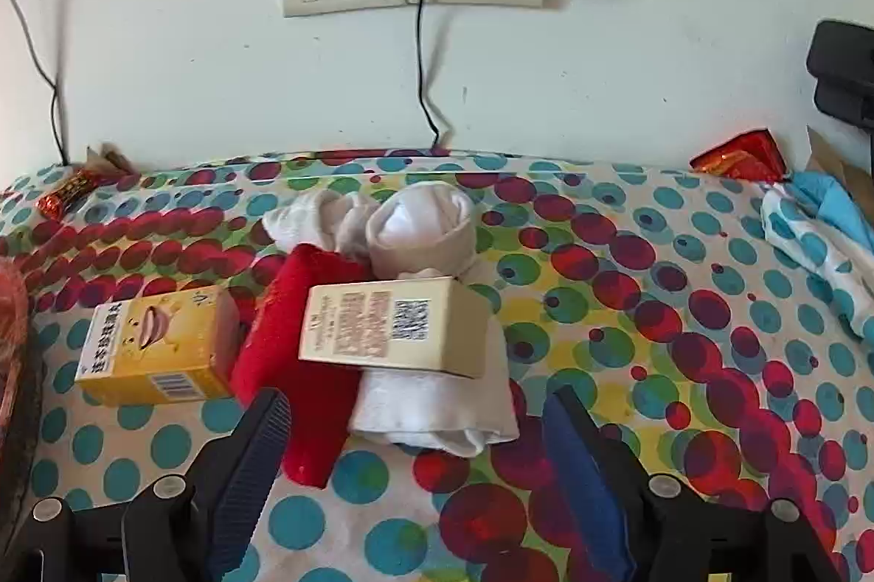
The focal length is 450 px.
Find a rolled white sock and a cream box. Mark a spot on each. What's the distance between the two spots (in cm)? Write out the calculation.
Rolled white sock: at (417, 221), depth ≈ 21.6 cm
Cream box: at (395, 328), depth ≈ 14.2 cm
Difference across the image ≈ 4.4 cm
Depth difference = 21.6 - 14.2 = 7.4 cm
Distance = √(difference across the image² + depth difference²) = √(4.4² + 7.4²) = 8.6 cm
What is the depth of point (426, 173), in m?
0.314
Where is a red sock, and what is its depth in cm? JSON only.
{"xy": [299, 368], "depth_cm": 16.9}
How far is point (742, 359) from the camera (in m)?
0.193
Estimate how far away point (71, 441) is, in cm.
18.6
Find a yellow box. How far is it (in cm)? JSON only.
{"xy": [159, 346], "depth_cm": 19.3}
